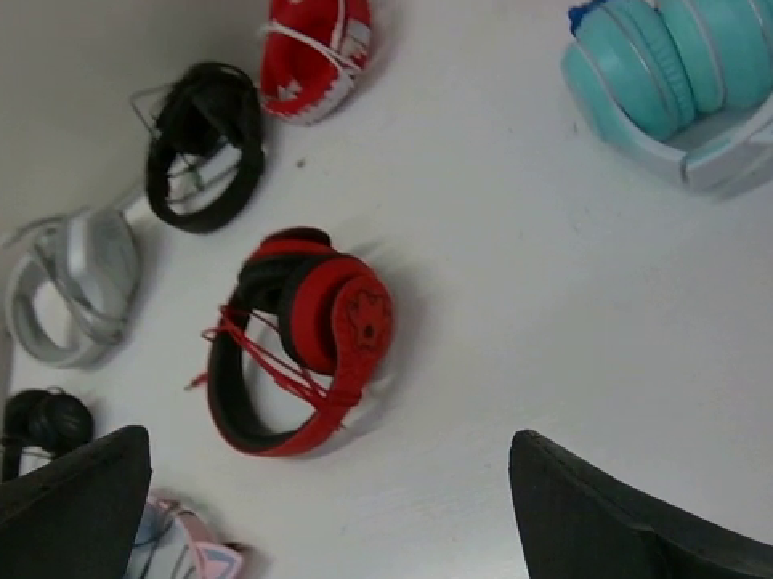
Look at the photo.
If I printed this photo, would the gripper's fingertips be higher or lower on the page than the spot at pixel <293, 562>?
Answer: In the photo, the gripper's fingertips appear higher than the spot at pixel <293, 562>.
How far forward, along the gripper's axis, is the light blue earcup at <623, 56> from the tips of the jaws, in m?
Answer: Still 0.273 metres.
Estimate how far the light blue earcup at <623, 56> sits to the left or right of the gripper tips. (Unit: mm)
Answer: Approximately 155 millimetres to the right.
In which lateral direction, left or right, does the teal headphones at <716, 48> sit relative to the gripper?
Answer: Going by the photo, right.
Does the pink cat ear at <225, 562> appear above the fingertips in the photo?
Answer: No.
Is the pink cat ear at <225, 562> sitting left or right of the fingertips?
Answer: I'd say left.
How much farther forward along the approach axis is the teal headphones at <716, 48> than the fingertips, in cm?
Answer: Close to 25.2 centimetres.
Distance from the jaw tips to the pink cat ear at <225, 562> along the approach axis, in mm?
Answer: The pink cat ear at <225, 562>: 117 millimetres.
